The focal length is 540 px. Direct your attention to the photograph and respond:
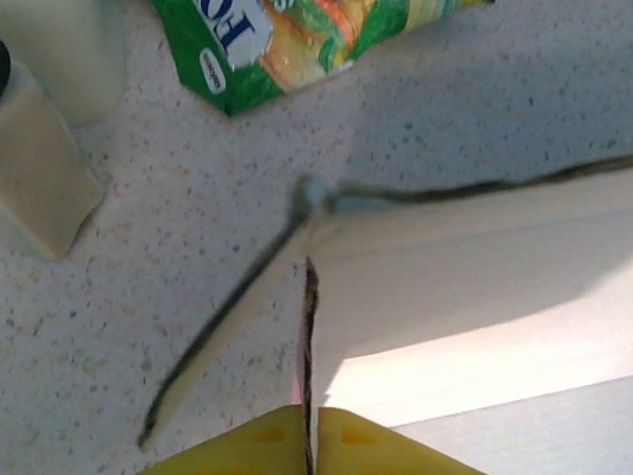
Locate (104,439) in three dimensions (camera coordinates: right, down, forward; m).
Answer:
(-0.082, 0.079, 0.206)

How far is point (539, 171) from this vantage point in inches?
10.79

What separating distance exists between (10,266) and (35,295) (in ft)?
0.062

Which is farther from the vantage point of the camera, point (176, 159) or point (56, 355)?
point (176, 159)

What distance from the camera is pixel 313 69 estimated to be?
275 mm

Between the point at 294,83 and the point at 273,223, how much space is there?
0.247 ft

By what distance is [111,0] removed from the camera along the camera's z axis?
269mm

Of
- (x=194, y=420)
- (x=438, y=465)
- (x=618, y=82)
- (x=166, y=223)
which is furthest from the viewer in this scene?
(x=618, y=82)

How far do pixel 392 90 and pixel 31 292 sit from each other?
7.92 inches

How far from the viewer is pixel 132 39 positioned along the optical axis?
28.8 cm

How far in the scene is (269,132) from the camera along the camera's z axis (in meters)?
0.271

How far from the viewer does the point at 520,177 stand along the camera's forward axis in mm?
269

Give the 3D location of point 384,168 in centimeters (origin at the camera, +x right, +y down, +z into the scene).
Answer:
(3.3, -3.4, 26.7)

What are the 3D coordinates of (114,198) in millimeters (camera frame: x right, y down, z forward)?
(-94, -18, 249)

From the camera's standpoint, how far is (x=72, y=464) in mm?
201

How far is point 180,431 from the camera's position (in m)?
0.210

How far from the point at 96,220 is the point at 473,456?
18.7 cm

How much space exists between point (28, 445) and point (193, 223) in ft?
0.364

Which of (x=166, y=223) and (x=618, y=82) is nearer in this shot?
(x=166, y=223)

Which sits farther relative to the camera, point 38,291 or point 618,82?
point 618,82

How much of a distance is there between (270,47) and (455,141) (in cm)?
10.4

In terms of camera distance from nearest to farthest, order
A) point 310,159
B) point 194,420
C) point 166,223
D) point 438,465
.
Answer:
point 438,465 < point 194,420 < point 166,223 < point 310,159

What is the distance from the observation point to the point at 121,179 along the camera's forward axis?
0.830 ft
